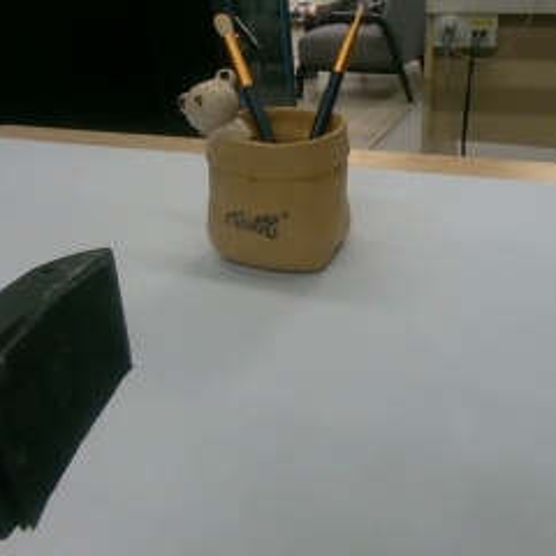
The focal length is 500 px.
the cup at [276, 202] width across: 0.08m
the cup at [276, 202] range from camera: 0.26m
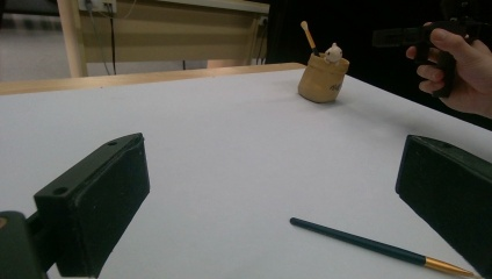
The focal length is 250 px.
the cup at [322, 79] range from camera: 0.45m
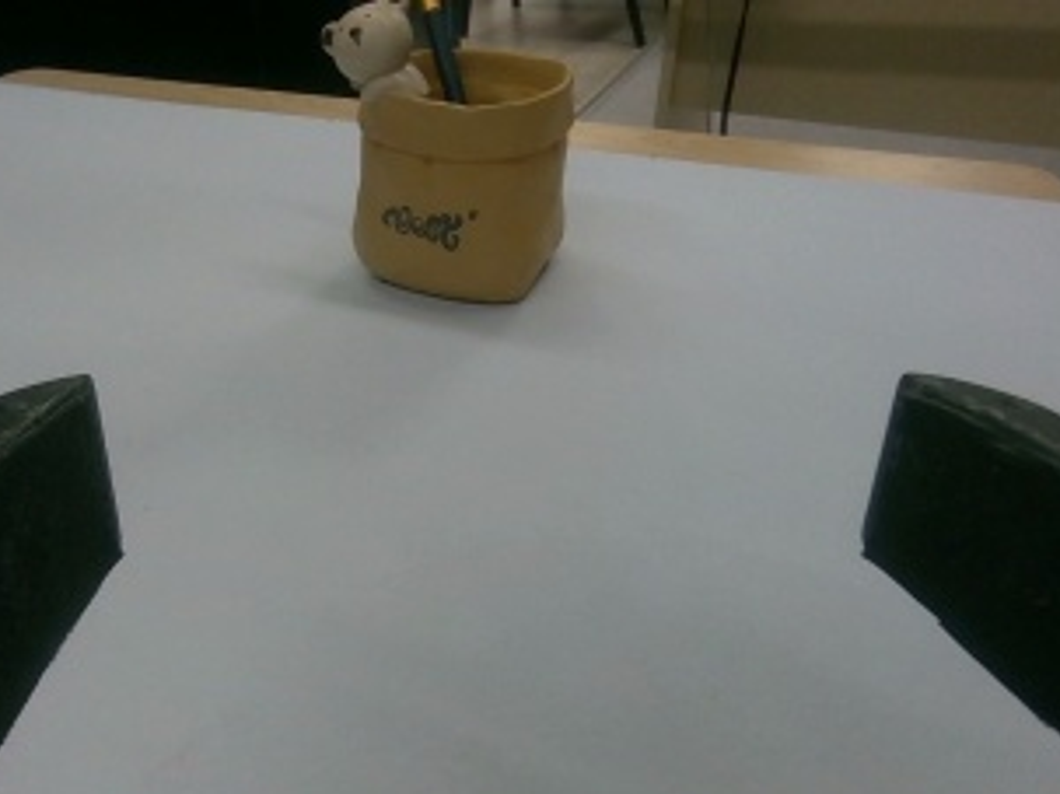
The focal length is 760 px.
the cup at [460, 208] range from camera: 0.27m
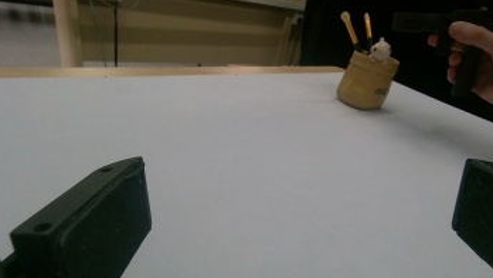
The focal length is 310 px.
the cup at [363, 87] range from camera: 0.46m
